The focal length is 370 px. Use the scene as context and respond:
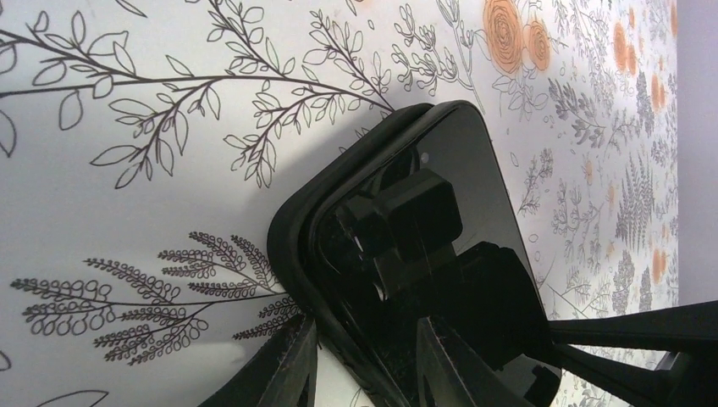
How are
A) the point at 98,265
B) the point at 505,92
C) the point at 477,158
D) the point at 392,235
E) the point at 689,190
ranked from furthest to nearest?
the point at 689,190 > the point at 505,92 > the point at 477,158 > the point at 392,235 > the point at 98,265

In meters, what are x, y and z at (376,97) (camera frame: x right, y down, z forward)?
(0.005, -0.034, 0.117)

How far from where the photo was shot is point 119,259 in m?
0.07

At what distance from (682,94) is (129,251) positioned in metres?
0.70

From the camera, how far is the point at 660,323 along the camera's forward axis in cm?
14.3

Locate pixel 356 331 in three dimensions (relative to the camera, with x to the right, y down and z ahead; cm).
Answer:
(-0.1, 3.3, 9.4)

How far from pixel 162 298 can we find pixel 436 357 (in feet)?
0.19

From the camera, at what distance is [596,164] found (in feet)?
0.88

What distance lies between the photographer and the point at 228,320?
8.5 cm

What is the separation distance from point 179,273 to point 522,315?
12.2 cm

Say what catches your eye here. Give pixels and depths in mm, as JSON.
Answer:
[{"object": "black case", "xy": [292, 246], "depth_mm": 86}, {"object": "phone", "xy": [478, 195], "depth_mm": 122}]

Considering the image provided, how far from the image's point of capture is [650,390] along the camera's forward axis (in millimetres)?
158

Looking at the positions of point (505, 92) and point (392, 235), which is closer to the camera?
point (392, 235)

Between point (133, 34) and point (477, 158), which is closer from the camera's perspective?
point (133, 34)

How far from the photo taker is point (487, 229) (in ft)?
0.41

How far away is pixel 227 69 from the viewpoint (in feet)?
0.28

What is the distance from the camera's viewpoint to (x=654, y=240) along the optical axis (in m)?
0.41

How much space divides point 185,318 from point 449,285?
0.07 m
